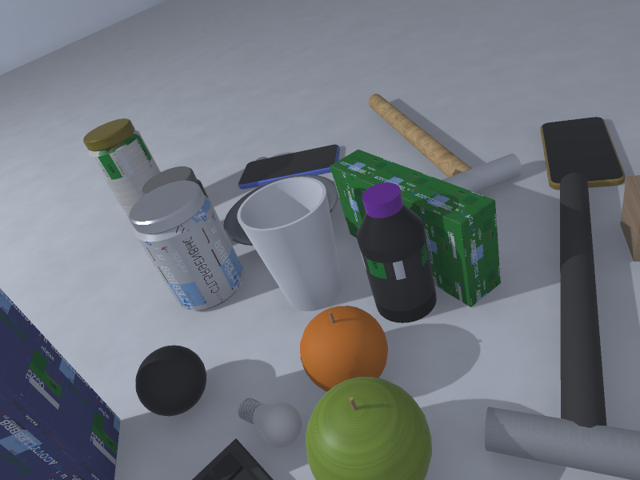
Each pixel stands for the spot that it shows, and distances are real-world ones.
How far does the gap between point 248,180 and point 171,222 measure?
0.901ft

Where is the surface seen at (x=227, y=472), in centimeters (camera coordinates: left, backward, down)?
(6.4, -32.7, 16.1)

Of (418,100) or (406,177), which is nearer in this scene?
(406,177)

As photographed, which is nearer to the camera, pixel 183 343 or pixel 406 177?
pixel 406 177

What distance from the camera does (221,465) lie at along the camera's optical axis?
1.093ft

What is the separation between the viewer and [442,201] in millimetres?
382

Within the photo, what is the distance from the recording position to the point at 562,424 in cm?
28.3

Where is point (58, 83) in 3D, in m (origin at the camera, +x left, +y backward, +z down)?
(1.020, -1.843, -0.610)

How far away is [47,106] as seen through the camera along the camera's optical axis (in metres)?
1.56

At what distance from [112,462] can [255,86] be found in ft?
2.95

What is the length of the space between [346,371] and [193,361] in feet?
0.44

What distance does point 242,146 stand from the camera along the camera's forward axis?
0.83m

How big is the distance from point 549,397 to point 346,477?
15.8 cm

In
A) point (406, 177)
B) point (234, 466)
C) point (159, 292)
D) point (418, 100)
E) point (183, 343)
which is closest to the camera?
point (234, 466)

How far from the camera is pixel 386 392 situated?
0.934 ft

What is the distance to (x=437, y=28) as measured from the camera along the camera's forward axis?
1.06 m

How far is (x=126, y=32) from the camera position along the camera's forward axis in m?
2.52

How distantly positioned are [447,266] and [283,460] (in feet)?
0.66

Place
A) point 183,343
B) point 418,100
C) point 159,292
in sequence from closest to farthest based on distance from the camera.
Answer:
1. point 183,343
2. point 159,292
3. point 418,100

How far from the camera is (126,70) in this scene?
5.518 ft

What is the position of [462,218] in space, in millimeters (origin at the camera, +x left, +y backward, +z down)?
(-108, -357, -16)

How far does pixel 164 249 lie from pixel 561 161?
17.02 inches
